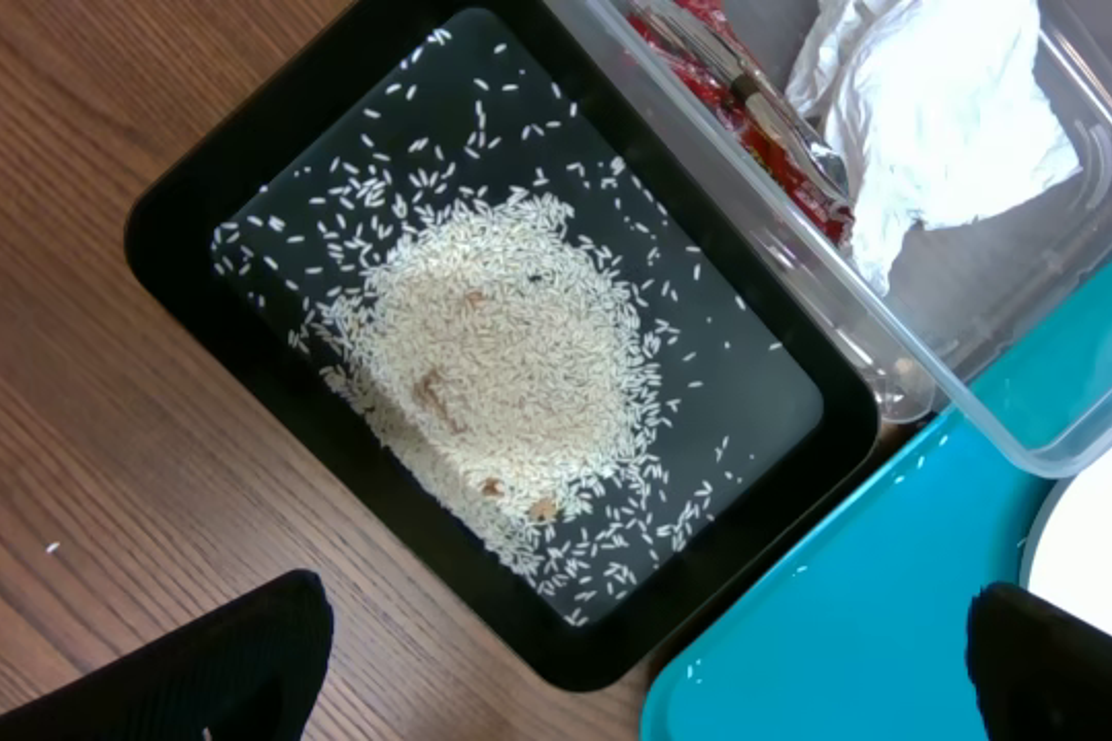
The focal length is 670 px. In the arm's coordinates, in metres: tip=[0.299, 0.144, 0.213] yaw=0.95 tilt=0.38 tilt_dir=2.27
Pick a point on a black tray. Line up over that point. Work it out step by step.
Black tray: at (250, 151)
Going straight down, the gripper lands at: (603, 405)
Error right in the picture ≈ -0.146 m
Error up in the picture ≈ 0.106 m
Picture right, in the arm's axes = (cos(yaw), sin(yaw)) = (cos(0.95), sin(0.95)) = (0.582, 0.813)
Picture up, in the arm's axes = (-sin(yaw), cos(yaw)) = (-0.813, 0.582)
Move = error right · picture right + error up · picture up = -0.146 · (0.582, 0.813) + 0.106 · (-0.813, 0.582) = (-0.171, -0.057) m
New position = tip + move = (0.299, 0.144) + (-0.171, -0.057) = (0.128, 0.087) m
Distance to move = √((-0.171)² + (-0.057)²) = 0.180 m
Lined up already (within 0.02 m)? 0.180 ≥ 0.02, so no
